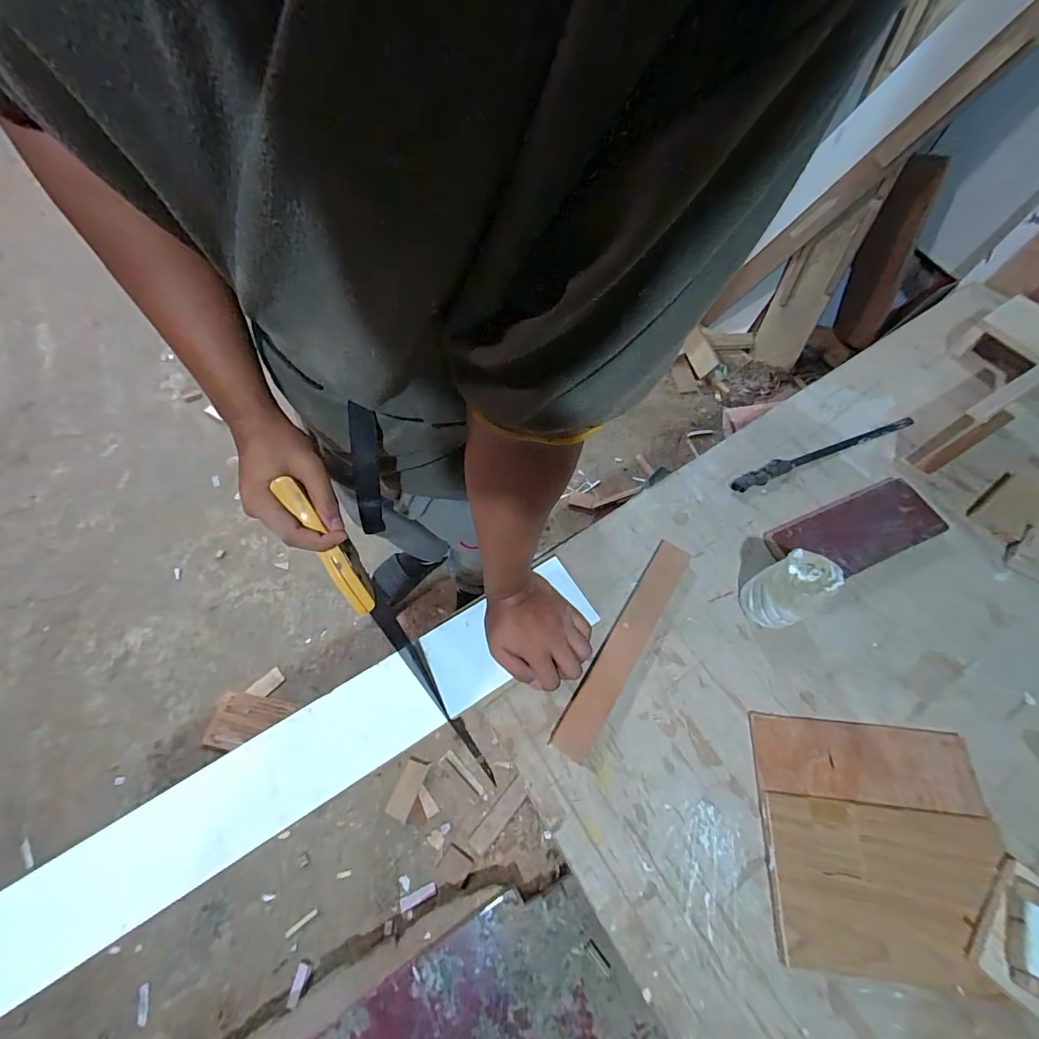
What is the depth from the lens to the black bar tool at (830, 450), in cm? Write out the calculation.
Edges: (731, 490), (909, 418)
Real size across the line of sight: about 27.9 cm
Apparent size = sqrt((909 - 731)^2 + (490 - 418)^2) = 192 px
Focal length: about 440 px
Depth = focal length * real size / apparent size = 440 * 27.9 / 192 = 63.9 cm
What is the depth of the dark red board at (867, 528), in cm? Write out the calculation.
Edges: (775, 558), (920, 496)
Real size across the line of sight: about 20.2 cm
Apparent size = sqrt((920 - 775)^2 + (558 - 496)^2) = 158 px
Depth = focal length * real size / apparent size = 440 * 20.2 / 158 = 56.3 cm
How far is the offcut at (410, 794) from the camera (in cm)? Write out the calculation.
Edges: (422, 761), (394, 820)
Real size across the line of sight: about 15.4 cm
Apparent size = sqrt((422 - 394)^2 + (820 - 761)^2) = 65 px
Depth = focal length * real size / apparent size = 440 * 15.4 / 65 = 104.2 cm
